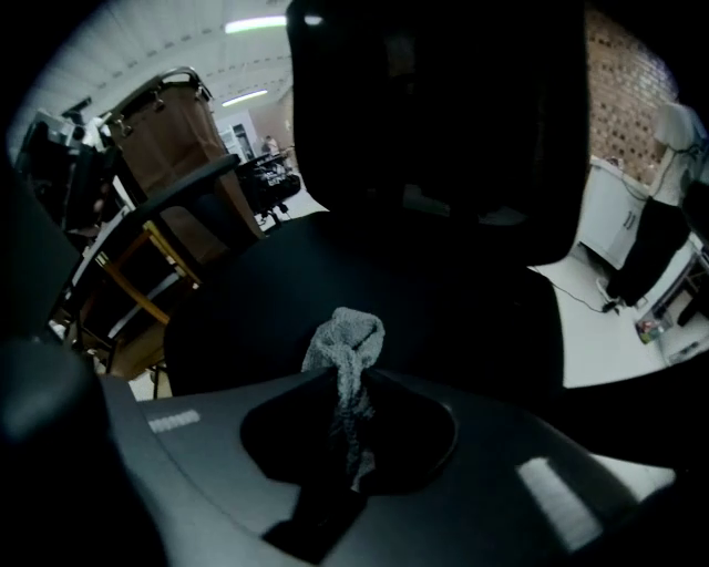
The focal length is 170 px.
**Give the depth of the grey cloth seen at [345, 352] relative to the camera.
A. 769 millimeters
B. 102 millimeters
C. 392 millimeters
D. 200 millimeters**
B

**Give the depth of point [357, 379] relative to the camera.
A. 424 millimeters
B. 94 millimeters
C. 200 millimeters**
B

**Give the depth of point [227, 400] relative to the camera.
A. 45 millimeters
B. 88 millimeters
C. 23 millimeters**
A

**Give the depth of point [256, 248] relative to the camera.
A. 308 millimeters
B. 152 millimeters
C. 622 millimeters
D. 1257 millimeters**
A

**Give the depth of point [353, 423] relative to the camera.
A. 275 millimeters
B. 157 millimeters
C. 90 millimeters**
C

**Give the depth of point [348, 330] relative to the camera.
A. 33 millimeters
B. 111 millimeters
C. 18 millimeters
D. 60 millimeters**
B

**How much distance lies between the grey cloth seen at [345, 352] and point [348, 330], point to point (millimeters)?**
15 millimeters.

